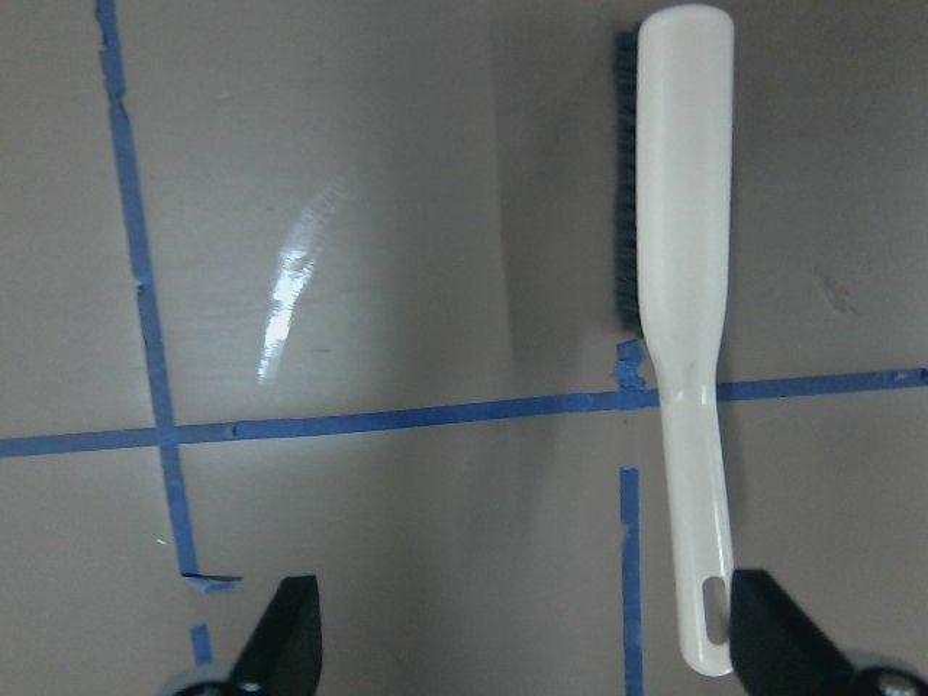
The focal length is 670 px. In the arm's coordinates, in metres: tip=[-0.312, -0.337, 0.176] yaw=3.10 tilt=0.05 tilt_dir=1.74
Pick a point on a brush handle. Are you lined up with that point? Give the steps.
Brush handle: at (688, 39)
Spot straight below the gripper: (490, 400)
Gap right in the picture ~ 0.078 m
Gap up in the picture ~ 0.158 m
Picture right, in the arm's axes = (cos(yaw), sin(yaw)) = (cos(3.10), sin(3.10)) = (-0.999, 0.042)
Picture up, in the arm's axes = (-sin(yaw), cos(yaw)) = (-0.042, -0.999)
Move = gap right * picture right + gap up * picture up = 0.078 * (-0.999, 0.042) + 0.158 * (-0.042, -0.999) = (-0.085, -0.155) m
Target = tip + move = (-0.312, -0.337) + (-0.085, -0.155) = (-0.397, -0.492) m
Length of the move = sqrt((-0.085)**2 + (-0.155)**2) = 0.177 m
Lined up (within 0.02 m)? 0.177 >= 0.02, so no
